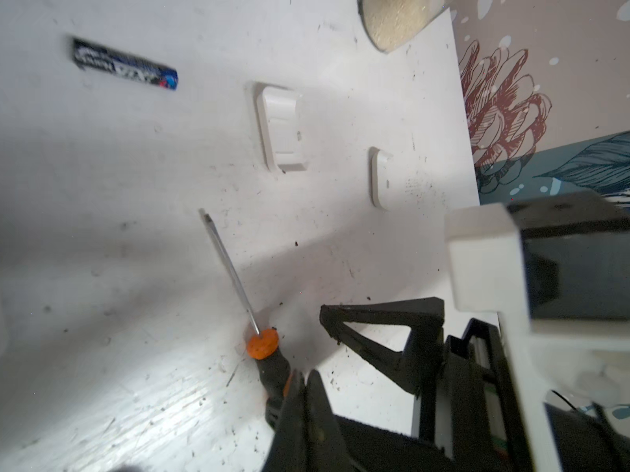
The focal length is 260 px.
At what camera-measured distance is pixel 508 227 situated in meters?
0.09

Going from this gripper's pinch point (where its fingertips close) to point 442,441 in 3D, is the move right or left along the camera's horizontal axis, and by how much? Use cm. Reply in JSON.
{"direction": "right", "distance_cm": 5.6}

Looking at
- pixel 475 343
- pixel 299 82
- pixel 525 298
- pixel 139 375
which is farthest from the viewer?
pixel 299 82

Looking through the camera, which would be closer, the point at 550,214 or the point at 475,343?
the point at 550,214

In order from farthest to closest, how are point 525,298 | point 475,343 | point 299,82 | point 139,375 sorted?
1. point 299,82
2. point 475,343
3. point 139,375
4. point 525,298

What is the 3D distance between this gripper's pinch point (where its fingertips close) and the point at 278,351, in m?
0.07

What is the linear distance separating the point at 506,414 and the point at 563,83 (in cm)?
54.7

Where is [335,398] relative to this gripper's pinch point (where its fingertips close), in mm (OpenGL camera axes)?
(21, -69, -114)

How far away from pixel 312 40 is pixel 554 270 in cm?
22.7

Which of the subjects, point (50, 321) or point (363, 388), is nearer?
point (50, 321)

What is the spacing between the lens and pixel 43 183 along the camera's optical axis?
0.339 ft

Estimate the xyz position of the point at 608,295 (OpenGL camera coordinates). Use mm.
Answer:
(80, -15, -77)

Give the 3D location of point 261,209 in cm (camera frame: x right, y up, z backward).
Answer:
(-3.6, 1.7, -17.5)

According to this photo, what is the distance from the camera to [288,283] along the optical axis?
0.611 feet

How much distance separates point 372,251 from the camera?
25.6 centimetres

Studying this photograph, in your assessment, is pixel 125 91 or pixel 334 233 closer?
pixel 125 91

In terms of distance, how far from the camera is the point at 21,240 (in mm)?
98

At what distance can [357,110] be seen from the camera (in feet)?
0.84

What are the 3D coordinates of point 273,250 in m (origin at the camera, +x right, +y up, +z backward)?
(-0.029, -0.009, -0.179)

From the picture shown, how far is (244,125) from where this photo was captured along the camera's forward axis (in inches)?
6.69

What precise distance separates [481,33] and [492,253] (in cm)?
60.4

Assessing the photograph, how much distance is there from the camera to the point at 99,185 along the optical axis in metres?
0.12

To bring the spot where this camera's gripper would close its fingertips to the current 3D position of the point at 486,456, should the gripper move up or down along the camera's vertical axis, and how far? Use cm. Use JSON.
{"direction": "down", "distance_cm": 2.4}

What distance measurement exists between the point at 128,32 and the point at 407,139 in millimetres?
281

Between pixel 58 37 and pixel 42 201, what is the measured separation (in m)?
0.07

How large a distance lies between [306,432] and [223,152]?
0.14m

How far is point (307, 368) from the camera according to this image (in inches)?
7.57
